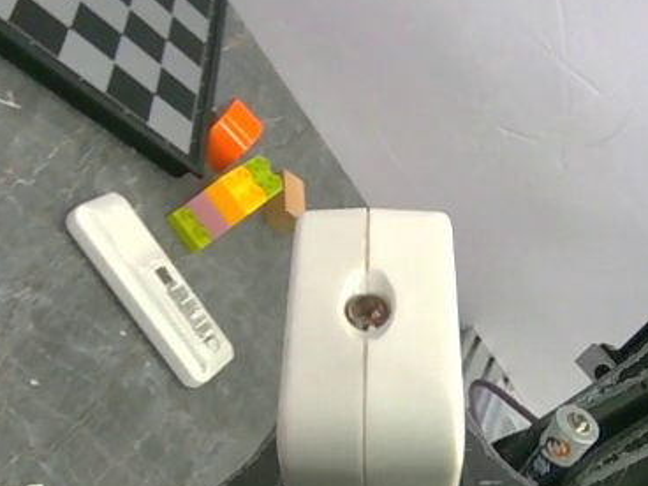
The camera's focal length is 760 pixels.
Input: How far back from the lens is the spot at (564, 374)? Answer in cm. Digits only.
Output: 82.7
Input: Is the separation between the spot at (363, 154) and the camera under 50 cm?
Output: no
Input: Please report the distance between the lens and the spot at (592, 210). Answer in cm. Digits only.
Output: 76.1
Input: Relative to the camera, is the spot at (351, 465) farther off than the spot at (6, 268)?
Output: no
